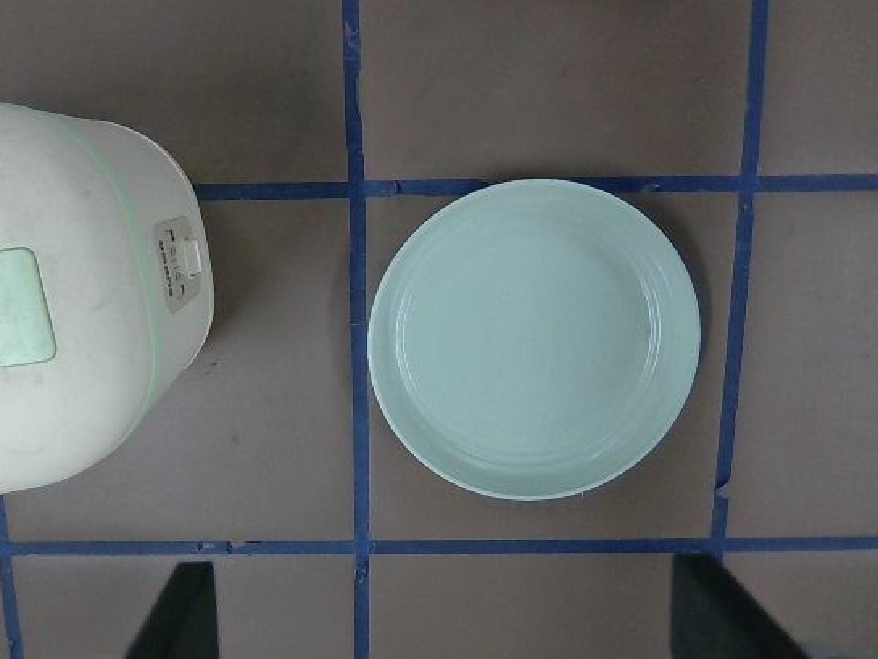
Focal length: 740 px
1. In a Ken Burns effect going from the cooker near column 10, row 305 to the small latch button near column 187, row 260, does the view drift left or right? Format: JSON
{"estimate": "right"}
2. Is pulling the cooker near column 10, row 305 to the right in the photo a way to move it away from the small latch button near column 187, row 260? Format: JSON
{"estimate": "no"}
